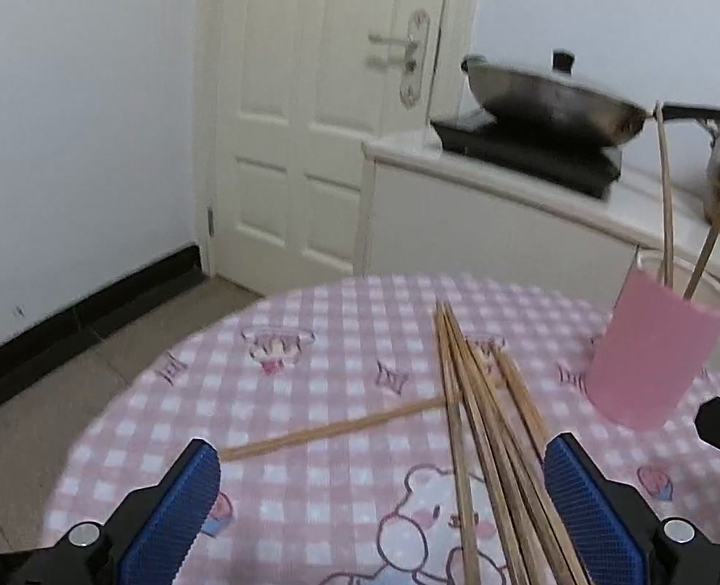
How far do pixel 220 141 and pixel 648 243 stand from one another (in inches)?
55.15

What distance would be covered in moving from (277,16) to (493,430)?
4.334 feet

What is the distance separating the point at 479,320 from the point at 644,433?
0.17m

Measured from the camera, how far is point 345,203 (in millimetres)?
1299

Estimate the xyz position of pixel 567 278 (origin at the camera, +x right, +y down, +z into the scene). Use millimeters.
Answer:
(267, -21, 538)

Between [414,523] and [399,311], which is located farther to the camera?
[399,311]

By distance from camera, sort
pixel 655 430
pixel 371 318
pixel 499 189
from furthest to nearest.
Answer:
pixel 499 189
pixel 371 318
pixel 655 430

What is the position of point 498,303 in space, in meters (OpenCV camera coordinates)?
(0.128, 0.009, 0.402)

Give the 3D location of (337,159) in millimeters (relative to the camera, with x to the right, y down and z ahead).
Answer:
(-67, -383, 1253)

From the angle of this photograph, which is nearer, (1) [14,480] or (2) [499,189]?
(2) [499,189]

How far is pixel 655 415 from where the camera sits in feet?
0.86

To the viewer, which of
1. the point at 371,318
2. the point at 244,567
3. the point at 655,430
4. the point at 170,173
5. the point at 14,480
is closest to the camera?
the point at 244,567

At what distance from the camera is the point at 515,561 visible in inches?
7.29

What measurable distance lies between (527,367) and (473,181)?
311 millimetres

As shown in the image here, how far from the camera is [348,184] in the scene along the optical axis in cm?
126.9

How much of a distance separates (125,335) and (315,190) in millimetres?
810

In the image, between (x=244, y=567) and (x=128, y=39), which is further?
(x=128, y=39)

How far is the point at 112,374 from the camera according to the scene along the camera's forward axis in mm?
1227

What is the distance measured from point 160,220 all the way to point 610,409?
162.9 cm

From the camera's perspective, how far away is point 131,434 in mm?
236

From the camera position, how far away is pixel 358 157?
3.972ft

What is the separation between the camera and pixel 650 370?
9.80 inches

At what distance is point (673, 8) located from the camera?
62.4 cm
